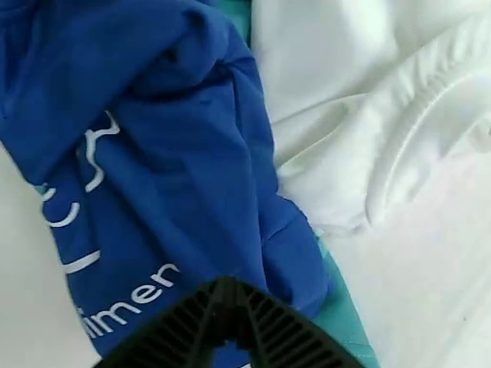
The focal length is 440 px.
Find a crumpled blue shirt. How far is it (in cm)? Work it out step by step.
Location: (172, 141)
Edges: (42, 193), (266, 116)
Size in the image = √((266 - 42)² + (193 - 116)²) = 237 px
Physical size ≈ 10.4 cm
Depth = focal length × physical size / size in the image = 440 × 10.4 / 237 = 19.3 cm
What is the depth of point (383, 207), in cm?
19.6
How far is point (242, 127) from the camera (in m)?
0.188
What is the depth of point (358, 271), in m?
0.239
